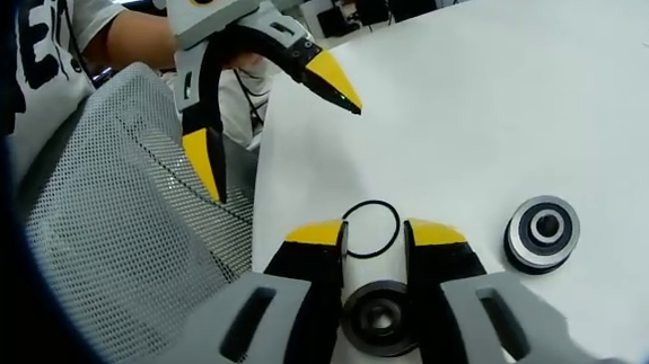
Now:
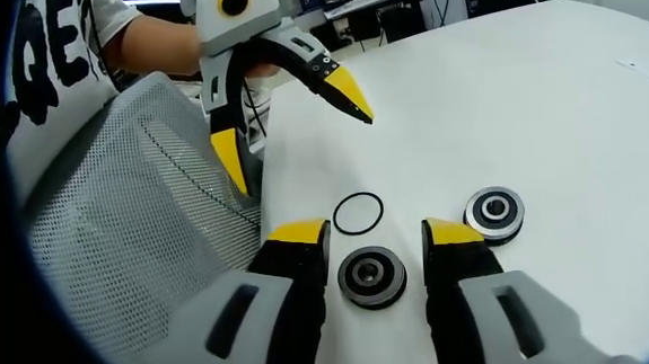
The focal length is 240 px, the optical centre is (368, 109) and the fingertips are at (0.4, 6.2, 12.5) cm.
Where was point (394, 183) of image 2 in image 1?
[399, 182]
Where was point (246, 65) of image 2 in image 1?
[226, 56]
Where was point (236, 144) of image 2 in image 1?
[207, 146]
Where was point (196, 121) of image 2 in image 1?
[174, 118]
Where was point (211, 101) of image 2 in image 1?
[184, 99]
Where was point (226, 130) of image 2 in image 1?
[197, 130]
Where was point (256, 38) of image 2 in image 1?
[233, 26]
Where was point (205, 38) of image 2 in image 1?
[178, 30]
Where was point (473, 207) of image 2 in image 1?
[519, 226]
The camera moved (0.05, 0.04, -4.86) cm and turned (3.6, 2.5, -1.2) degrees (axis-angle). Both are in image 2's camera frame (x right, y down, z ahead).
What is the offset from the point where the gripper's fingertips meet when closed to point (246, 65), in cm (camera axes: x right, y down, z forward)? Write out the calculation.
Same point in image 1: (226, 56)
Lens distortion: too large to triangulate
Depth: about 20.7 cm
Right of the camera: about -11.7 cm
Down from the camera: about -4.2 cm
Offset = (right, down, depth) - fingertips = (-11.7, -4.2, 20.7) - (0.4, 6.2, 12.5) = (-12.1, -10.4, 8.2) cm
Between the fingers? no
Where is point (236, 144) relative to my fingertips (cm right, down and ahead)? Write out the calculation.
Same point in image 1: (207, 146)
Lens distortion: too large to triangulate
Depth: about 14.3 cm
Right of the camera: about -8.9 cm
Down from the camera: about 2.4 cm
Offset = (right, down, depth) - fingertips = (-8.9, 2.4, 14.3) - (0.4, 6.2, 12.5) = (-9.3, -3.8, 1.8) cm
Between the fingers? no
